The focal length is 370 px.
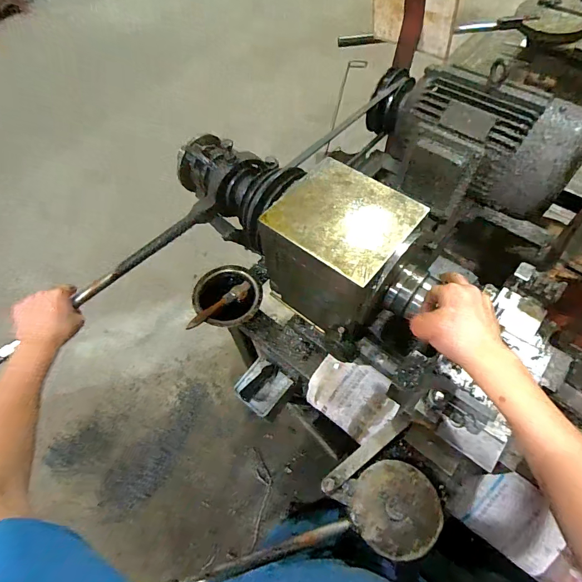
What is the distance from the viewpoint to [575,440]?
31.9 centimetres

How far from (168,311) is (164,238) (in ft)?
3.425

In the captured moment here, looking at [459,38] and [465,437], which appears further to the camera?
[459,38]

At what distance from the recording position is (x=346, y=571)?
1.314 feet

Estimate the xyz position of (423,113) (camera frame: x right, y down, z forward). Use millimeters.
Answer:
(236, -315, 653)

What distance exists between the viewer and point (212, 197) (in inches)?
23.77

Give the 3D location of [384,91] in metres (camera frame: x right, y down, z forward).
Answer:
(0.186, -0.396, 0.729)

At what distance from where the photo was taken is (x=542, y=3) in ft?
3.545

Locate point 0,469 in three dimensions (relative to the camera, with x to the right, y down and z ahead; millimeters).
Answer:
(-329, 202, 416)

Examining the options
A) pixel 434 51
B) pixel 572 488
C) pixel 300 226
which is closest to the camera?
pixel 572 488

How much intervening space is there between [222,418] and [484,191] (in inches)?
44.81

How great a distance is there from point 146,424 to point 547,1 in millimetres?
1880

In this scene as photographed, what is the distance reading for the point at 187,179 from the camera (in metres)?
0.650

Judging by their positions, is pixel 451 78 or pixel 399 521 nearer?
pixel 399 521

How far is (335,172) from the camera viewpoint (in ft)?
1.732

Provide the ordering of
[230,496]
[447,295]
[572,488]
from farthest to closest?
1. [230,496]
2. [447,295]
3. [572,488]

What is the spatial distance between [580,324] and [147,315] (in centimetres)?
140.4

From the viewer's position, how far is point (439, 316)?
40.0 centimetres

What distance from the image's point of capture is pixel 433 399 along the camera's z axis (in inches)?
16.06

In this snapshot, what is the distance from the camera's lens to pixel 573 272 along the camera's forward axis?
57.0cm

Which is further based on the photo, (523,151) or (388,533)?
(523,151)

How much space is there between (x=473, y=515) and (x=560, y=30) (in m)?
1.230
